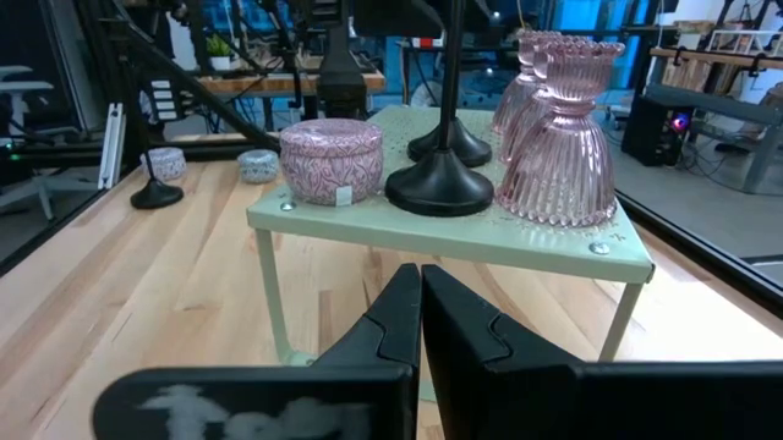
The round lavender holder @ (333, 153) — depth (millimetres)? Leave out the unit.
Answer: 217
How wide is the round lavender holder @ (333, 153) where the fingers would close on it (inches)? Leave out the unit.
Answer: 2.3
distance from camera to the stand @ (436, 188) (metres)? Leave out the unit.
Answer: 0.229
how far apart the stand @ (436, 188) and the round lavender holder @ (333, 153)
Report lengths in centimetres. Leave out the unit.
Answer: 6.1
